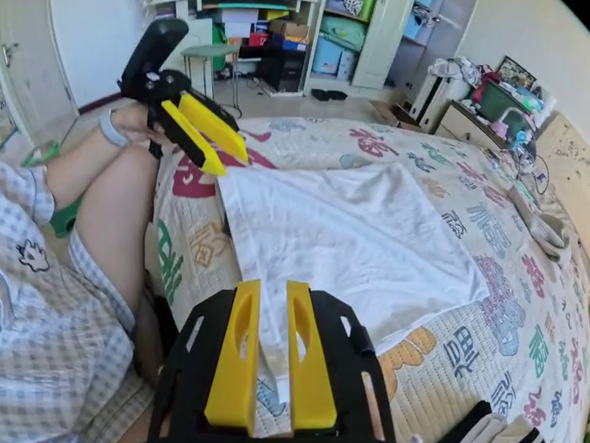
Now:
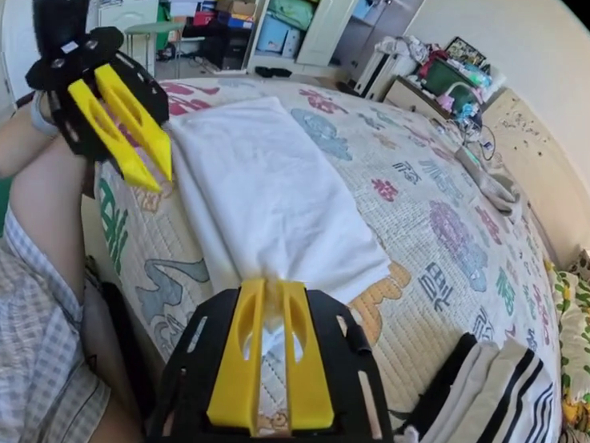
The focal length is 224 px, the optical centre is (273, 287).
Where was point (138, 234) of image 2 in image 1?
[191, 282]
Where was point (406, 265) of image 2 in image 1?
[433, 330]
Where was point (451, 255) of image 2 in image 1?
[485, 318]
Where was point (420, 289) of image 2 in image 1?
[444, 356]
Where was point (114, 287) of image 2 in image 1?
[165, 303]
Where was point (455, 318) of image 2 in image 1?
[475, 384]
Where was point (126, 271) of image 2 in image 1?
[178, 305]
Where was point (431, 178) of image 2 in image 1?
[478, 227]
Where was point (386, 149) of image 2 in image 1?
[434, 198]
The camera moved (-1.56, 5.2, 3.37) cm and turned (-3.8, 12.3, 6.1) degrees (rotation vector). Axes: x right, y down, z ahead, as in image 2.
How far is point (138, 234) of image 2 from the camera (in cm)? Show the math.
Match in image 1: (191, 282)
Lens distortion: too large to triangulate
Estimated depth ≈ 23.0 cm
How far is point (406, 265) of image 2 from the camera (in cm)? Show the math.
Match in image 1: (433, 330)
Lens distortion: too large to triangulate
Estimated depth ≈ 28.4 cm
